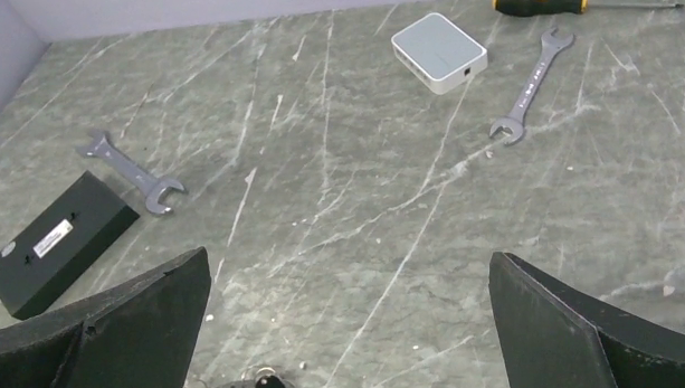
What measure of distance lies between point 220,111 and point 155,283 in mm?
547

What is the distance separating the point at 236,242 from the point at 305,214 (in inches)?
3.09

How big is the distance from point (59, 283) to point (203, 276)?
1.562ft

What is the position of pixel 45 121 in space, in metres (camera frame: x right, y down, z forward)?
(-0.444, -0.108, 0.746)

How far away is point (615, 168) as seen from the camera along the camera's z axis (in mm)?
427

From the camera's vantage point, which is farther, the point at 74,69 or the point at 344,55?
the point at 74,69

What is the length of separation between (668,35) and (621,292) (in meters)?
0.299

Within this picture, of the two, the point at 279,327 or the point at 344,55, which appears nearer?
the point at 279,327

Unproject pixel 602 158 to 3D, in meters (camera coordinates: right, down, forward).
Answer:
(0.241, -0.033, 0.435)

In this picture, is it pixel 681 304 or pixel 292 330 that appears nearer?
pixel 681 304

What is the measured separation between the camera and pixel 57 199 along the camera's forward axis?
0.596 meters

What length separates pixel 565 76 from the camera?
500 mm

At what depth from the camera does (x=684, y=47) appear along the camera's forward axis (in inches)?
18.70

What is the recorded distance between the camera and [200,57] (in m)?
0.715

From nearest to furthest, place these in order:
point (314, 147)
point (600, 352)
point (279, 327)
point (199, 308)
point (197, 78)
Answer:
1. point (600, 352)
2. point (199, 308)
3. point (279, 327)
4. point (314, 147)
5. point (197, 78)

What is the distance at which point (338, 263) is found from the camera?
46.0 cm

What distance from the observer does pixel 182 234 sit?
0.540m

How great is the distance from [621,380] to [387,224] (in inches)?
15.67

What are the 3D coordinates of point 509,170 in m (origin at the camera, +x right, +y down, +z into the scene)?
(0.160, -0.023, 0.459)

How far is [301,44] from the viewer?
0.663 metres

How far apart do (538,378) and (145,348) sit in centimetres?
8.7

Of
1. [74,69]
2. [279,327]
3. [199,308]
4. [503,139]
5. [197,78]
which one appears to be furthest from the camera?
[74,69]

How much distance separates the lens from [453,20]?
60.1 cm
